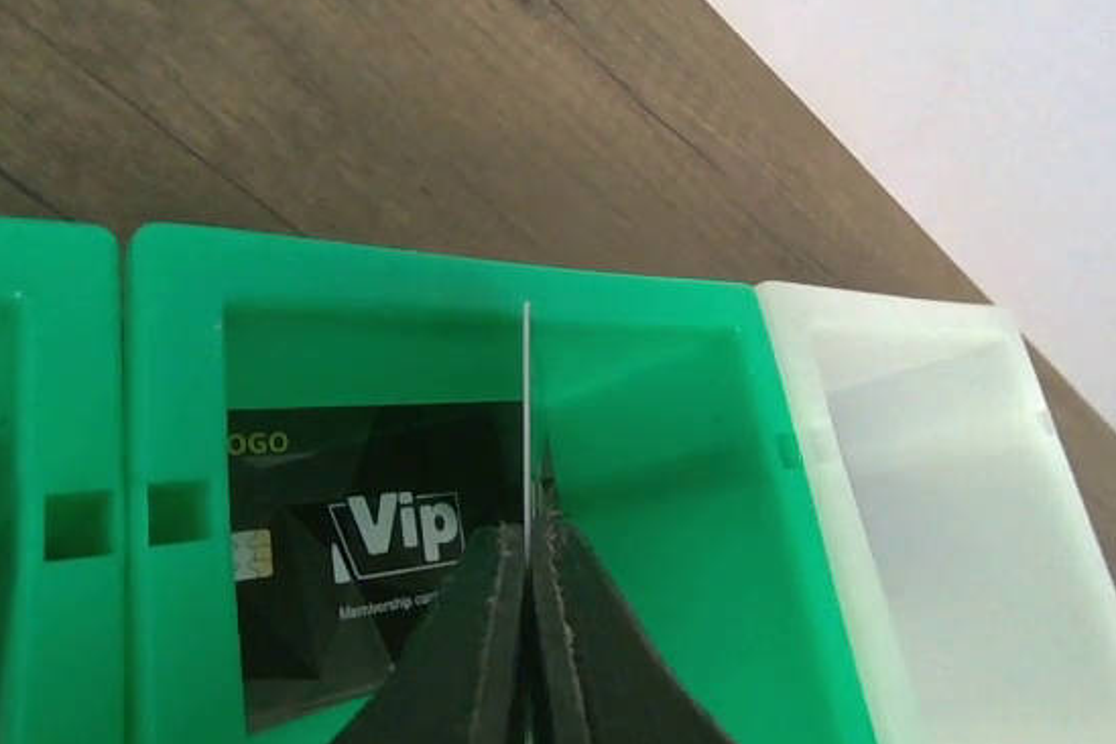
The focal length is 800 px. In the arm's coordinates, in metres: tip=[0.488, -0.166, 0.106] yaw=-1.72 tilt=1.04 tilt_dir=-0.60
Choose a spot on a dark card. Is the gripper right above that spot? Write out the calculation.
Dark card: at (358, 505)
Spot straight below the gripper: (299, 609)
Error right in the picture ≈ 0.009 m
Error up in the picture ≈ 0.021 m
Picture right, in the arm's axes = (cos(yaw), sin(yaw)) = (cos(-1.72), sin(-1.72)) = (-0.149, -0.989)
Picture up, in the arm's axes = (-sin(yaw), cos(yaw)) = (0.989, -0.149)
Move = error right * picture right + error up * picture up = 0.009 * (-0.149, -0.989) + 0.021 * (0.989, -0.149) = (0.019, -0.012) m
Target = tip + move = (0.488, -0.166) + (0.019, -0.012) = (0.507, -0.178) m
Length of the move = sqrt(0.019^2 + (-0.012)^2) = 0.022 m
Lined up (within 0.02 m)? 0.022 >= 0.02, so no
